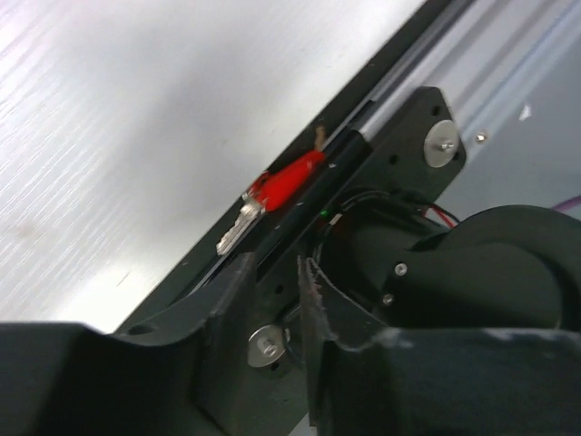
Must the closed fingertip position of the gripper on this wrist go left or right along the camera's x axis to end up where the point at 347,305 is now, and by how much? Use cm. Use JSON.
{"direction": "right", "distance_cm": 2.0}

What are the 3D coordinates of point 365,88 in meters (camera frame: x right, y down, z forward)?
(0.043, -0.074, 0.198)

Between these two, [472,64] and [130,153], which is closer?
[130,153]

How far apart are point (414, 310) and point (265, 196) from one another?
0.324 ft

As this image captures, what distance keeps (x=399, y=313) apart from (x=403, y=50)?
0.478 feet

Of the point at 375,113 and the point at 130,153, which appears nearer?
the point at 130,153

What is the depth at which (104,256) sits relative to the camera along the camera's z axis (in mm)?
157

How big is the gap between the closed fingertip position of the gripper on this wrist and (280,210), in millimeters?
57

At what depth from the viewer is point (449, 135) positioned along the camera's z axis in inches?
8.70

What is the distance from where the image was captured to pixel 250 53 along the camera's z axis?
6.14 inches

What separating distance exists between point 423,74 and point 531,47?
102 mm

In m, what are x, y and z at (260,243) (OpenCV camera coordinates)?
(-0.015, 0.012, 0.198)

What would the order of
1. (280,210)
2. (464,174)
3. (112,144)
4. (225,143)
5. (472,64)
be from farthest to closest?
(464,174) > (472,64) > (280,210) > (225,143) > (112,144)

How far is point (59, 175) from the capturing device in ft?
0.452

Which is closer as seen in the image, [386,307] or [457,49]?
[386,307]

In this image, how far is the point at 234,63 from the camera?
0.506 feet

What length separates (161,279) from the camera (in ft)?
0.570

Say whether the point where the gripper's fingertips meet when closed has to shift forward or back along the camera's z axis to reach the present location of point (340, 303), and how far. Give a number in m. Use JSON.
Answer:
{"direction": "back", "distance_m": 0.056}

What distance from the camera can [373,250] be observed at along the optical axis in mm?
172

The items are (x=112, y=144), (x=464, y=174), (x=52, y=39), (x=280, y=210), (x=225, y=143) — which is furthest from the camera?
(x=464, y=174)

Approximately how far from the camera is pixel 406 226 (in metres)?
0.173

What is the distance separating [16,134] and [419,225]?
0.562 ft

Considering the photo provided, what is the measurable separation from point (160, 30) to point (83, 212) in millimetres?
79

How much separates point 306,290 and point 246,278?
2.9 centimetres

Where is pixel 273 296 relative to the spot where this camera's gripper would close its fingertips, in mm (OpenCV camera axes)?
(-3, 25, 54)

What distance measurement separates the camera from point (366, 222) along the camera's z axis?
0.185 meters

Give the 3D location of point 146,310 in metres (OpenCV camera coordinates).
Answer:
(-0.072, 0.045, 0.181)
